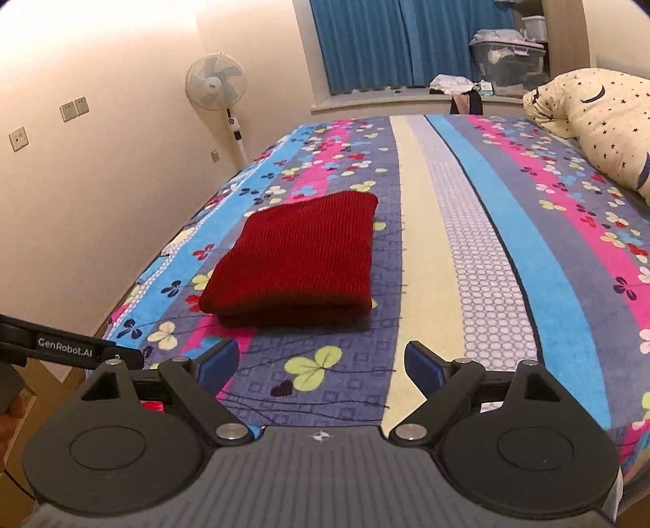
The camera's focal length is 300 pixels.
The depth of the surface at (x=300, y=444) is 5.3 cm.
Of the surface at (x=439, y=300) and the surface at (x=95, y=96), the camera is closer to the surface at (x=439, y=300).
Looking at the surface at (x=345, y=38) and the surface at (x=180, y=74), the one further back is the surface at (x=345, y=38).
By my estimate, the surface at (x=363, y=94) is 227.7 cm from the camera.
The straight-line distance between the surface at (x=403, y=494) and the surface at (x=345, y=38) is 296.1 cm.
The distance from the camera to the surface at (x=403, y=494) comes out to 4.0 cm.
